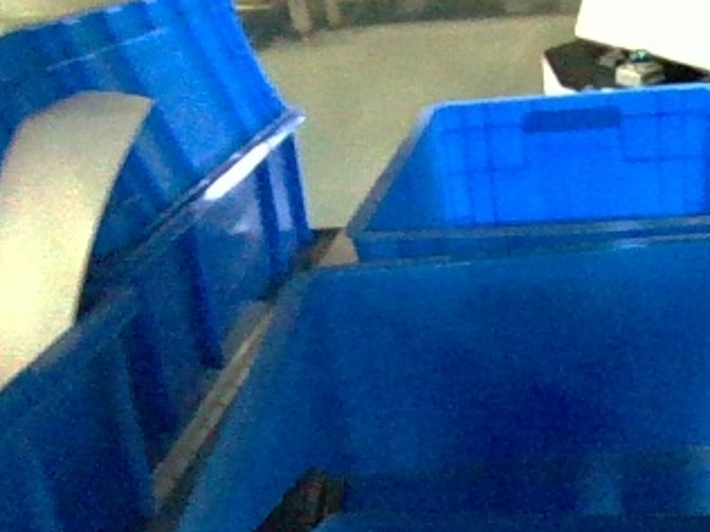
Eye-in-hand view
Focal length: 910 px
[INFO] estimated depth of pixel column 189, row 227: 75.9 centimeters
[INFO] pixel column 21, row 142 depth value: 62.1 centimeters
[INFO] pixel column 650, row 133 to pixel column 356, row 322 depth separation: 35.1 centimeters
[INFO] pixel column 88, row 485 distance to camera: 56.8 centimeters
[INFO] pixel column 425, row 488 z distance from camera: 62.9 centimeters
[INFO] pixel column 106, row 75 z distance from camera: 74.1 centimeters
